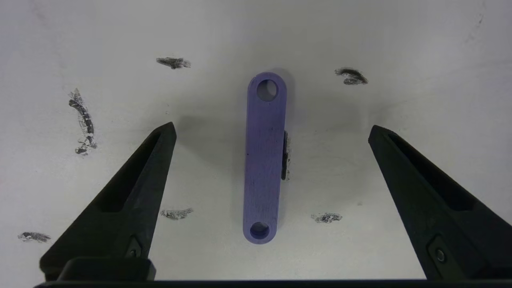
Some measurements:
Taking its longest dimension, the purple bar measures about 3.4 inches.
